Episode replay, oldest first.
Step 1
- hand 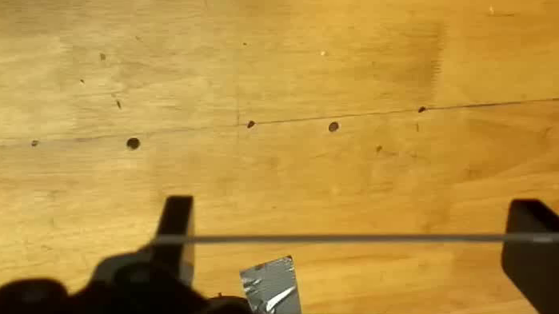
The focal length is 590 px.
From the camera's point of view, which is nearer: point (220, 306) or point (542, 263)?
point (220, 306)
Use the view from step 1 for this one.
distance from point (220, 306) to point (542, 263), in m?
approximately 0.089 m
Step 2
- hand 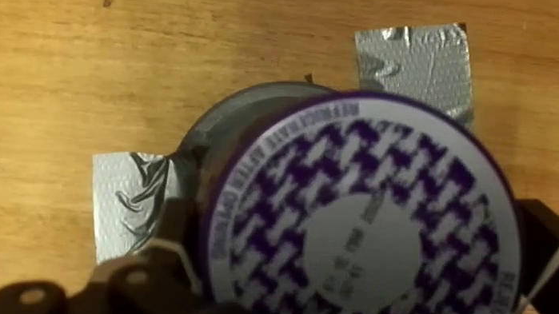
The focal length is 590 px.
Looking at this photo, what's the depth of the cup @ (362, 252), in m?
approximately 0.135 m
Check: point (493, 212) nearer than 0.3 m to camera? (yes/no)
yes
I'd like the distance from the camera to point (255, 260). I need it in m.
approximately 0.132 m
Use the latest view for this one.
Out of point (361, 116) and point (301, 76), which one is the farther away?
point (301, 76)
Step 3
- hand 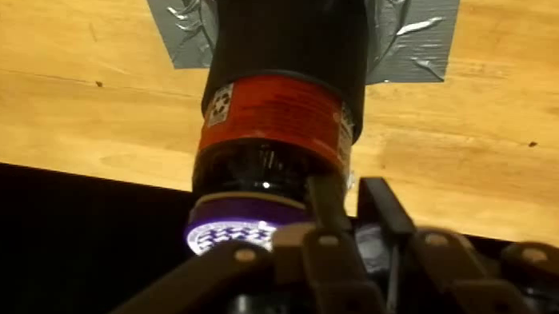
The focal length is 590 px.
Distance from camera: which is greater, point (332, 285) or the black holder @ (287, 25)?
the black holder @ (287, 25)
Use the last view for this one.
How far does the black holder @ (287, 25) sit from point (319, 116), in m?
approximately 0.049 m
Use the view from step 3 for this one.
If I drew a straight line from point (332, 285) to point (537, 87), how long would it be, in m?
approximately 0.292 m
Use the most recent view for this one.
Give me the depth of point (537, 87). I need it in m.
approximately 0.352 m
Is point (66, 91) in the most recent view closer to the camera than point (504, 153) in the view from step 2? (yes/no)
no
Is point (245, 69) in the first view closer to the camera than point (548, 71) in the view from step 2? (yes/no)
no
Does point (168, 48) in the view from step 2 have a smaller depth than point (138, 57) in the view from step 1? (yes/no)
yes
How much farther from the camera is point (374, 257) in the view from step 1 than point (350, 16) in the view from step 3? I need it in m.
0.266 m
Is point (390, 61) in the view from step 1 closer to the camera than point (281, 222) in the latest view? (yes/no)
no
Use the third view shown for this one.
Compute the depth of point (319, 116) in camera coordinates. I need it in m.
approximately 0.253 m
